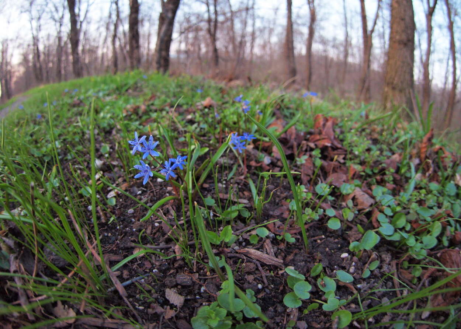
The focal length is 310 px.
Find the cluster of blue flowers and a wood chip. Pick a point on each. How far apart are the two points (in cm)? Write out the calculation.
Cluster of blue flowers: at (153, 153), depth ~ 37.5 cm
Wood chip: at (261, 257), depth ~ 42.5 cm
Difference in the image plane ~ 19.5 cm
Depth difference = 42.5 - 37.5 = 5.0 cm
Total distance = sqrt(difference in the image plane**2 + depth difference**2) = sqrt(19.5**2 + 5.0**2) = 20.1 cm
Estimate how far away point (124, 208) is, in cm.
48.3
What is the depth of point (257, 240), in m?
0.442
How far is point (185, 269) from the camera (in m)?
0.401
